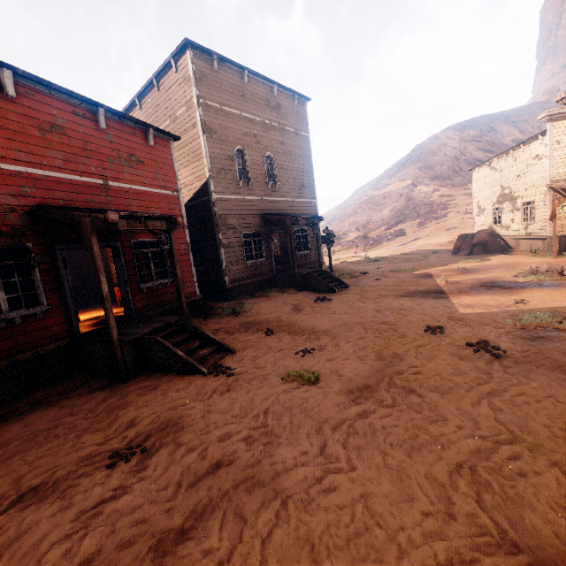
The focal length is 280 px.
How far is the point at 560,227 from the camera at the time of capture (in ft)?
56.0

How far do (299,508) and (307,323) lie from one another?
6274mm

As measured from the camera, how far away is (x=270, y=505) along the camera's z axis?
285 cm

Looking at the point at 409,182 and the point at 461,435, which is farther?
the point at 409,182

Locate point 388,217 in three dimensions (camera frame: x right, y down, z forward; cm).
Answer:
(1955, -1202, 5234)

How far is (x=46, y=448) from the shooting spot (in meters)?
4.24

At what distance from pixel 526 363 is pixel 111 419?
23.4 ft

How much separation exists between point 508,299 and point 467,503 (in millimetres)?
8180

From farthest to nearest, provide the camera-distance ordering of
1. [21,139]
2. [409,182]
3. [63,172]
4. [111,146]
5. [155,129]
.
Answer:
[409,182] > [155,129] > [111,146] > [63,172] > [21,139]

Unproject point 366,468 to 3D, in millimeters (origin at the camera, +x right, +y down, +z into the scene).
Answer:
(925, 2051, 3133)

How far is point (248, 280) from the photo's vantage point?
548 inches

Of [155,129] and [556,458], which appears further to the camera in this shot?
[155,129]

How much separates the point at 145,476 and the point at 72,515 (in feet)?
2.36

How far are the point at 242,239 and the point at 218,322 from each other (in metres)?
5.45

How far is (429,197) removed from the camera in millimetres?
48500

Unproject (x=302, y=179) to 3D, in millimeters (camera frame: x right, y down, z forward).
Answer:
(1215, -6345, 17281)

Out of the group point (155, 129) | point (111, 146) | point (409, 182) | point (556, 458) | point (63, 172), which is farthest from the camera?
point (409, 182)

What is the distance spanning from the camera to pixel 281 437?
3.81 m

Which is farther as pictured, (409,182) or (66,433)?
(409,182)

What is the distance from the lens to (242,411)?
4520 mm

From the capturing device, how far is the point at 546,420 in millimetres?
3449

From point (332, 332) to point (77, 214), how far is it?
261 inches

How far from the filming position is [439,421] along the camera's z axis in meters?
3.74
